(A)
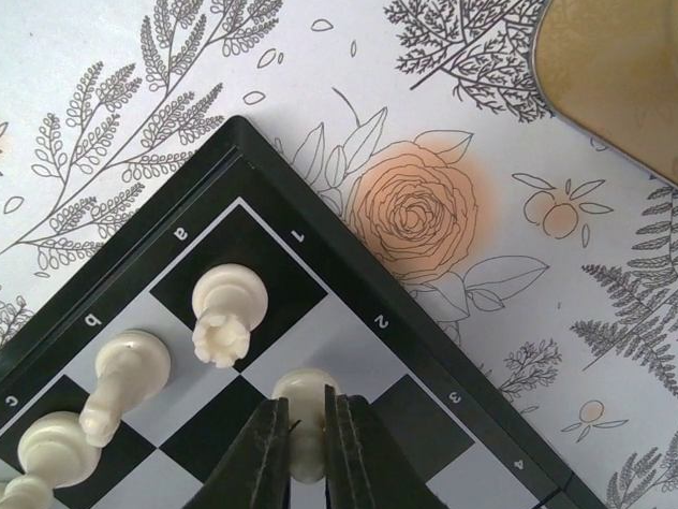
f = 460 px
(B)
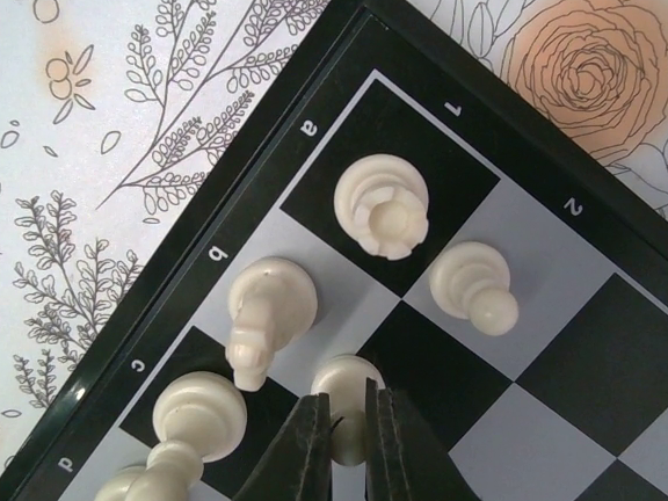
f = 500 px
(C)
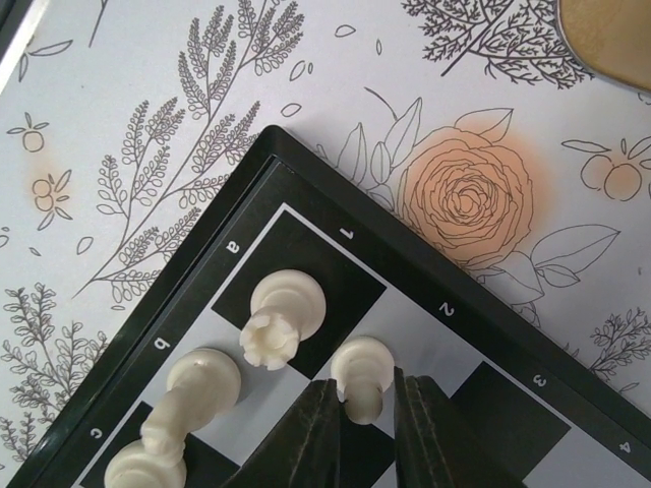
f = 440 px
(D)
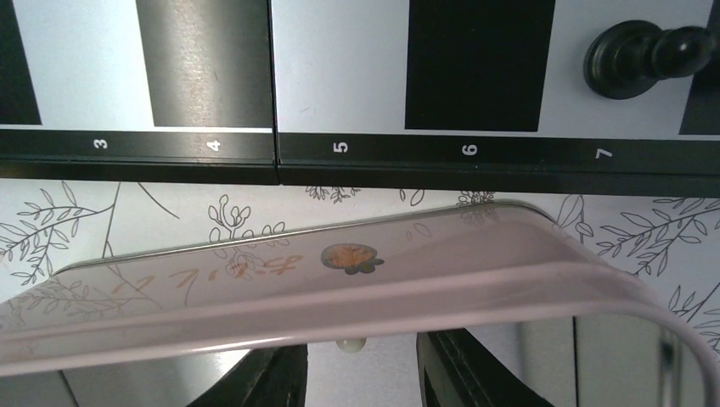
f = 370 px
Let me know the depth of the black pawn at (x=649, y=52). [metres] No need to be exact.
~0.07 metres
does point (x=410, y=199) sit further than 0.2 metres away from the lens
no
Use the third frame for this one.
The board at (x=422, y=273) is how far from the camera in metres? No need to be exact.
~0.11 metres
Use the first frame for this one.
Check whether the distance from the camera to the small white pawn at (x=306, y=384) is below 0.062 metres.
no
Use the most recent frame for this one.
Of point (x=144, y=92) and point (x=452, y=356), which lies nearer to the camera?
point (x=452, y=356)
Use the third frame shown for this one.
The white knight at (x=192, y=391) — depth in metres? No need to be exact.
~0.10 metres
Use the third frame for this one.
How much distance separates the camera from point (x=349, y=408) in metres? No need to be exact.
~0.08 metres
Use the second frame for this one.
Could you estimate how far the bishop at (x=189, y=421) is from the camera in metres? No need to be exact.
~0.10 metres
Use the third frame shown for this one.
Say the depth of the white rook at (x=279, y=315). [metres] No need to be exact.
~0.08 metres
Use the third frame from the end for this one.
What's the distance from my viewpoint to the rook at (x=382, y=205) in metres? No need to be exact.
~0.07 metres
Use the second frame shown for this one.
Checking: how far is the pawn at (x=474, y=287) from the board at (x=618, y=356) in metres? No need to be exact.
~0.04 metres
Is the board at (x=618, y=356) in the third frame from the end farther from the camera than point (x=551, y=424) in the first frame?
no
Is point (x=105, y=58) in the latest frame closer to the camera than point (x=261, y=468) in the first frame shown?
no
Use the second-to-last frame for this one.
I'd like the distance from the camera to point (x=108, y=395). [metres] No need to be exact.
~0.12 metres
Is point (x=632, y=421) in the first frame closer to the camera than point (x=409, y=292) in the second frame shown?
no
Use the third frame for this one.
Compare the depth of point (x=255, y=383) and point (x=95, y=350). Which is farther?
point (x=95, y=350)
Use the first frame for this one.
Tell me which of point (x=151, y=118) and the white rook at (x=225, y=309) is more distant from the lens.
point (x=151, y=118)
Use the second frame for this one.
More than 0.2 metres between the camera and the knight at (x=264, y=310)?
no
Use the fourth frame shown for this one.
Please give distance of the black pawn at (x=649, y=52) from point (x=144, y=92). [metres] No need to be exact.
~0.11 metres
